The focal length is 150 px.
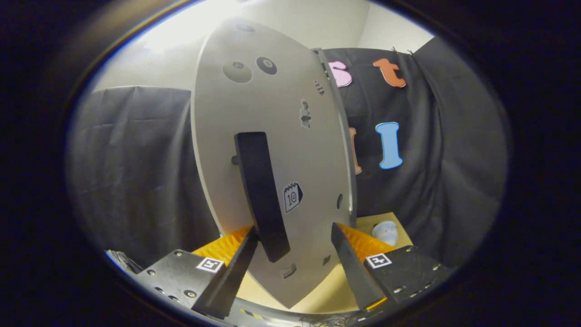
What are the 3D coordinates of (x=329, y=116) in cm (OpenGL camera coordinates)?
(8.2, 14.3, -32.0)

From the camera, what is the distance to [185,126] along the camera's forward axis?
850mm

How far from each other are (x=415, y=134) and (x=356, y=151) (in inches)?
17.19

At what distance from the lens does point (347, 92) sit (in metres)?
0.717

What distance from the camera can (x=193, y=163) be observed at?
93.8 centimetres

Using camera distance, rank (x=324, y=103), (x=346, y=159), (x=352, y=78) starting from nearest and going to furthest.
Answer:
(x=324, y=103)
(x=346, y=159)
(x=352, y=78)

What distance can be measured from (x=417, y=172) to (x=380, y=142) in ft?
1.208

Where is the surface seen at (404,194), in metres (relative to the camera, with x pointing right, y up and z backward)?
(0.746, -0.195, -0.791)

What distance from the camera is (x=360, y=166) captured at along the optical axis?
82.7cm

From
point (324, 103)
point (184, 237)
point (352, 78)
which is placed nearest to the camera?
point (324, 103)

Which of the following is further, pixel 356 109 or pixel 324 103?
pixel 356 109

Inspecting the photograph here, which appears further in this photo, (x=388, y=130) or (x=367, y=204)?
(x=367, y=204)

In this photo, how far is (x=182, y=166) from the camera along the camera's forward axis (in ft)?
2.805

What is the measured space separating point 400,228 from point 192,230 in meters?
1.445

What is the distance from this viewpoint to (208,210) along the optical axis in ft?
3.297

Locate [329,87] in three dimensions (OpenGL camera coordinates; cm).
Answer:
(9.8, 26.1, -34.6)

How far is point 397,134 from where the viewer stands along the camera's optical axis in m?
0.711

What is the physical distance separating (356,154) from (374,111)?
312mm

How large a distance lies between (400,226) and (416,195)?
0.306 m

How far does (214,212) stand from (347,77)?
968mm

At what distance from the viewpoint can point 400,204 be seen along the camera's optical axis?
0.816m

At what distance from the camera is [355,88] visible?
2.286ft

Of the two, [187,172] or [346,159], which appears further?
[187,172]
